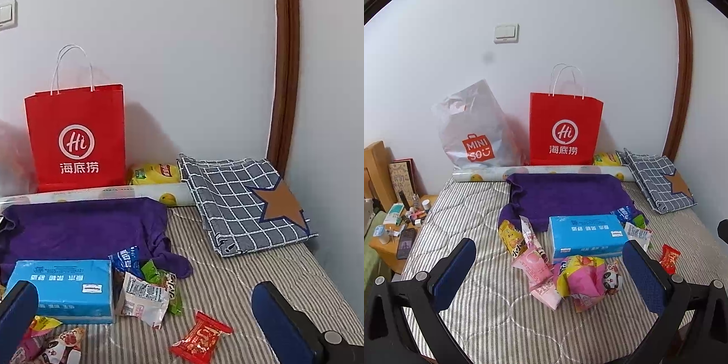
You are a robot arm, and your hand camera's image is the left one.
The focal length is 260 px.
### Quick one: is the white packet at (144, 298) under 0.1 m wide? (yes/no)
yes

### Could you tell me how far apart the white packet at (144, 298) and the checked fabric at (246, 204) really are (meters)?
0.345 m

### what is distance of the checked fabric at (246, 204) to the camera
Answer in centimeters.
56.1 cm

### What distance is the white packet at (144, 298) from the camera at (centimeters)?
34.7 cm

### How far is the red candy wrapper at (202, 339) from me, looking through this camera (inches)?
11.6 in

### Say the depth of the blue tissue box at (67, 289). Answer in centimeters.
32.2 cm

